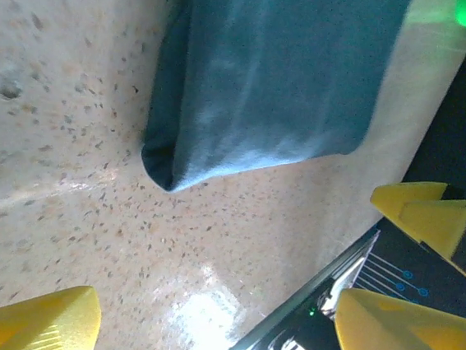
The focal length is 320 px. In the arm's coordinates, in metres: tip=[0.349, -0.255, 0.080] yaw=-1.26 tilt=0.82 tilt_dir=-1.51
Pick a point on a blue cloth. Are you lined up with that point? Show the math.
Blue cloth: at (269, 75)
Where the gripper would land if lowered straight down: (98, 199)
Error right in the picture ≈ 0.075 m
Error up in the picture ≈ 0.039 m
Picture right, in the arm's axes = (cos(yaw), sin(yaw)) = (cos(-1.26), sin(-1.26)) = (0.306, -0.952)
Picture up, in the arm's axes = (-sin(yaw), cos(yaw)) = (0.952, 0.306)
Move = error right × picture right + error up × picture up = 0.075 × (0.306, -0.952) + 0.039 × (0.952, 0.306) = (0.060, -0.059) m
New position = tip + move = (0.349, -0.255) + (0.060, -0.059) = (0.409, -0.314) m
Length of the move = √(0.060² + (-0.059)²) = 0.084 m
Lined up (within 0.02 m)? 0.084 ≥ 0.02, so no
